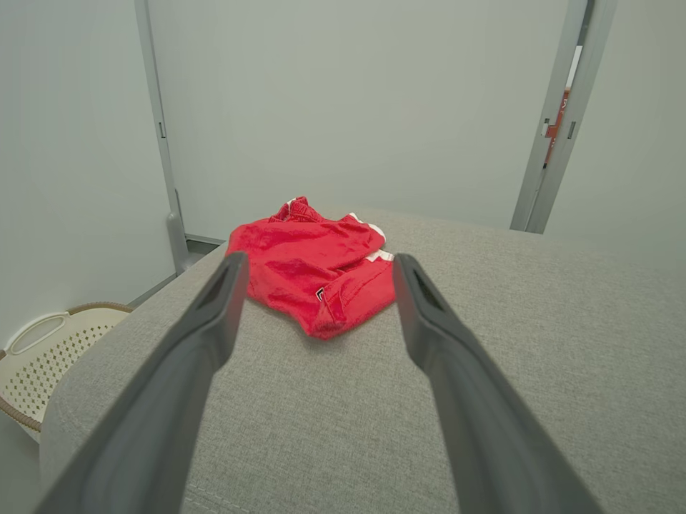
The estimated depth of the garment at (313,268) from the camera is 36.4 centimetres.
The surface at (93,188) sits 64.3 centimetres from the camera.
Seen from the camera, the basket at (45,353) lies at a depth of 61.2 centimetres.
A string stretched from the surface at (181,177) to the basket at (45,353) would measure 63.3 centimetres.
From the lens, the surface at (534,374) is about 29.2 centimetres away.
Comparing the surface at (499,277) and the surface at (401,410), the smaller distance from the camera belongs to the surface at (401,410).
Depth-wise, of the surface at (181,177) and the surface at (460,41), the nearer is the surface at (460,41).
From the look of it, the surface at (234,171) is 100.2 centimetres from the camera.
